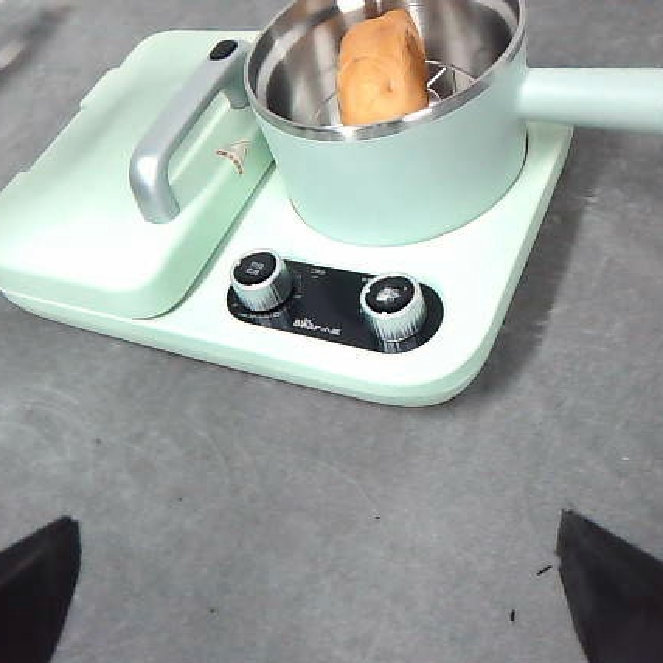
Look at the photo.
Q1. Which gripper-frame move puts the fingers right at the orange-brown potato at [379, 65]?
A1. 33 millimetres right, 88 millimetres up and 312 millimetres forward

